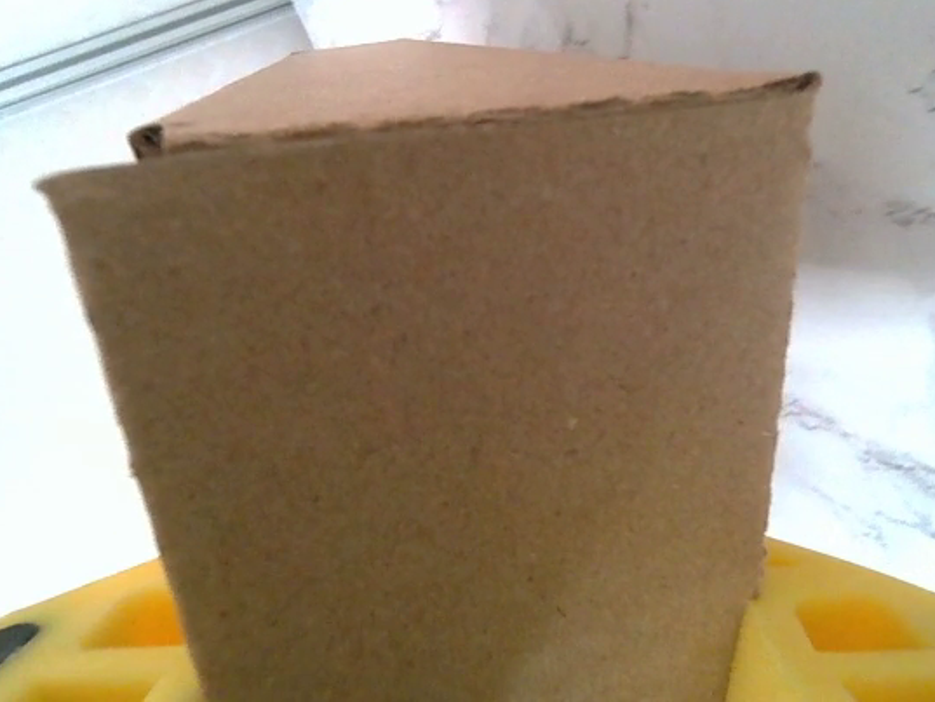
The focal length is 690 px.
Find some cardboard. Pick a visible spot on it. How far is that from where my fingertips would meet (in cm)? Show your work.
Where the fingertips would meet: pixel (510, 554), depth ≈ 9.3 cm
Cardboard: pixel (439, 309), depth ≈ 5.1 cm
Ahead = object depth − fingertip depth = 5.1 − 9.3 = -4.2 cm
Right of the fingertips ≈ -0.6 cm
Down from the fingertips ≈ -3.5 cm
Total distance = √(ahead² + right² + down²) = √((-4.2)² + (-0.6)² + (-3.5)²) = 5.5 cm
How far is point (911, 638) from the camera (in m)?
0.061
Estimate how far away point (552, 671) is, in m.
0.065
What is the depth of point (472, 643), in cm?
6.0
